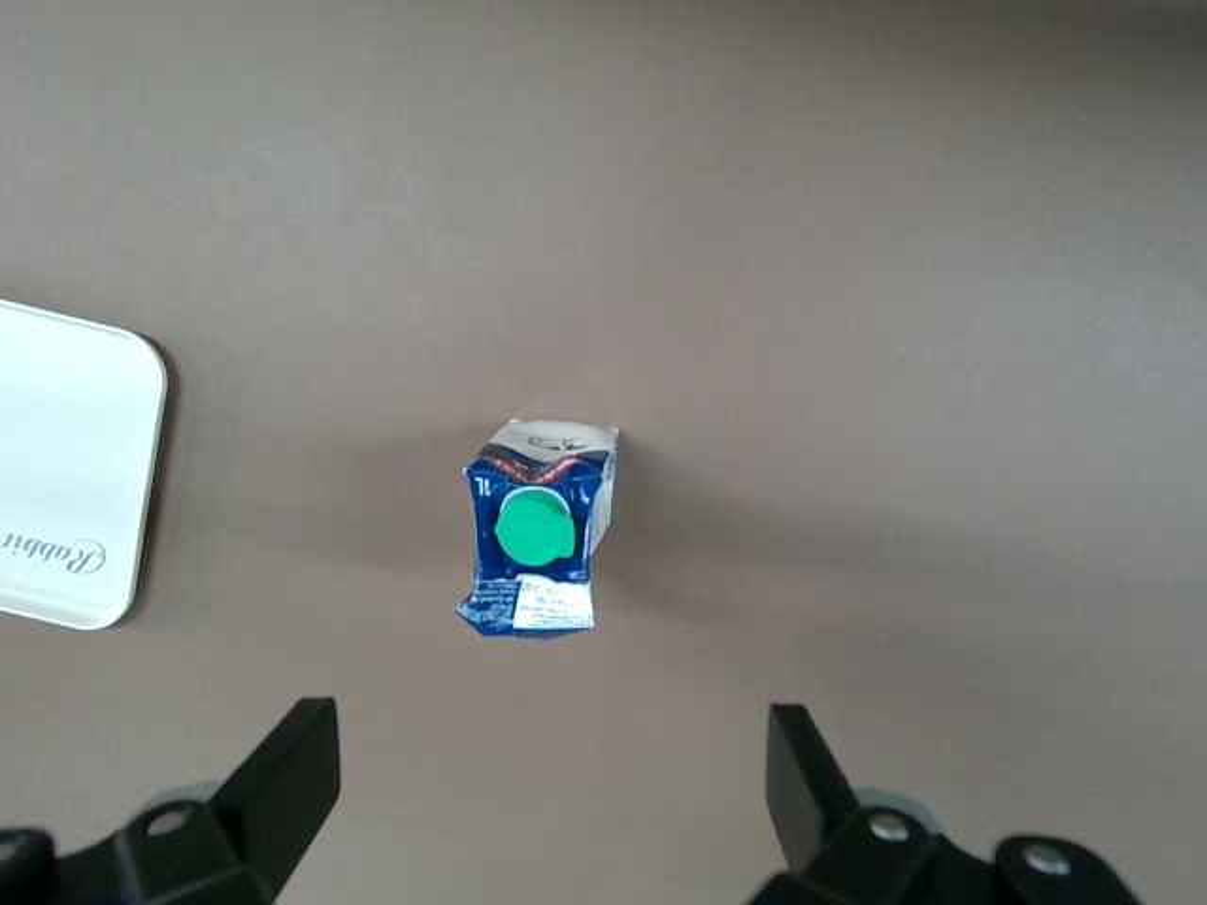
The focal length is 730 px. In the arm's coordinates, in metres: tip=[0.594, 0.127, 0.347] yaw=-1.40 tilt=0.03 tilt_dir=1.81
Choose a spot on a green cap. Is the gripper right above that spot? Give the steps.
Green cap: pixel (534, 528)
Going straight down, the gripper lands at: (589, 556)
Offset right in the picture ~ -0.022 m
Offset up in the picture ~ 0.013 m
Picture right, in the arm's axes = (cos(yaw), sin(yaw)) = (cos(-1.40), sin(-1.40)) = (0.170, -0.985)
Picture up, in the arm's axes = (-sin(yaw), cos(yaw)) = (0.985, 0.170)
Move = offset right * picture right + offset up * picture up = -0.022 * (0.170, -0.985) + 0.013 * (0.985, 0.170) = (0.009, 0.024) m
Target = tip + move = (0.594, 0.127) + (0.009, 0.024) = (0.603, 0.151) m
Distance to move = sqrt(0.009**2 + 0.024**2) = 0.026 m
Lined up (within 0.02 m)? 0.026 >= 0.02, so no
